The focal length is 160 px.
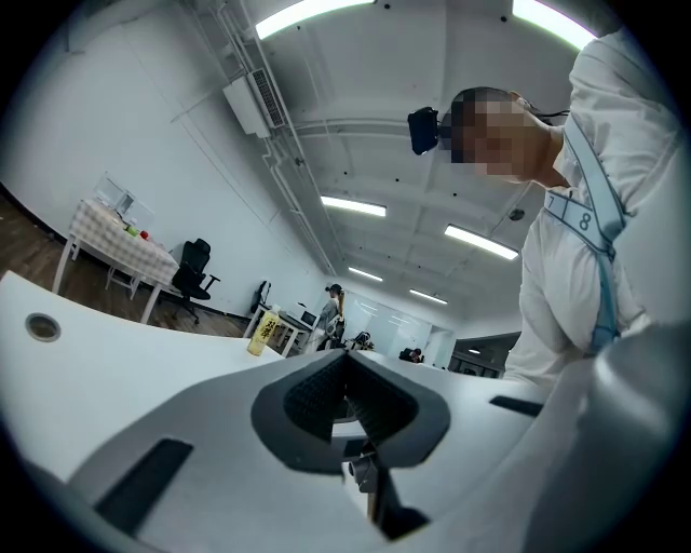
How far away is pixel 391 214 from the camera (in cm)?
349.8

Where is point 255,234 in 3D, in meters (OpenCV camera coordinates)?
(-1.865, -0.793, 3.102)

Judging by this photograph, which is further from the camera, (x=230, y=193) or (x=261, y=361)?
(x=230, y=193)

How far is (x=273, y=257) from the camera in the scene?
149.30 inches

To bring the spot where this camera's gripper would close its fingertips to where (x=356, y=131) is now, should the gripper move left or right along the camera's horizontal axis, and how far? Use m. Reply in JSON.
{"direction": "right", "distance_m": 0.168}

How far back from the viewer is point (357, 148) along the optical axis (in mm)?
2369

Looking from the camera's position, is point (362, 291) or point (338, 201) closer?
point (338, 201)

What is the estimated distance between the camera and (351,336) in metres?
5.305

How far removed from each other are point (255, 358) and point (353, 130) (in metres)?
2.880

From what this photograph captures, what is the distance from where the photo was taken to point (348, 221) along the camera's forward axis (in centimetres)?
453.1

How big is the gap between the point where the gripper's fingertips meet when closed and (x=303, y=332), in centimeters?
223.2

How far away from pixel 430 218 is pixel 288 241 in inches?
134.11

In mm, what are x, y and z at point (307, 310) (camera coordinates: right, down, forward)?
(-601, 598, 2515)

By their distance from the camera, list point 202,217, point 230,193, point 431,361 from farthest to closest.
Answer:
1. point 431,361
2. point 230,193
3. point 202,217

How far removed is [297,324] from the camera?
2245mm

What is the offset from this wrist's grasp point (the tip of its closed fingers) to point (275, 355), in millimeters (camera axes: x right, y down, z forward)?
(-323, 325, 554)

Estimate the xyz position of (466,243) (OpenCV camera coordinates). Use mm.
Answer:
(2688, -649, 3079)

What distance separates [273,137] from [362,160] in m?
1.538

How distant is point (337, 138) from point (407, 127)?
48.34 inches

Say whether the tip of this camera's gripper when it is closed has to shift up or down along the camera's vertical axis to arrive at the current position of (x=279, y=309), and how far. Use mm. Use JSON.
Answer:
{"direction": "down", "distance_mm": 91}

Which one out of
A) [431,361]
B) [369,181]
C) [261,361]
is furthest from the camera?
[431,361]

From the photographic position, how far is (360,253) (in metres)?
5.969

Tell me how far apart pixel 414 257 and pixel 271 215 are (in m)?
3.971

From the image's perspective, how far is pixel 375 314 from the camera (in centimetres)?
546.1

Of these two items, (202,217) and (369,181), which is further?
(369,181)

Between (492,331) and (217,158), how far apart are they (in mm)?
6819

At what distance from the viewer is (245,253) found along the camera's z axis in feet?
9.946
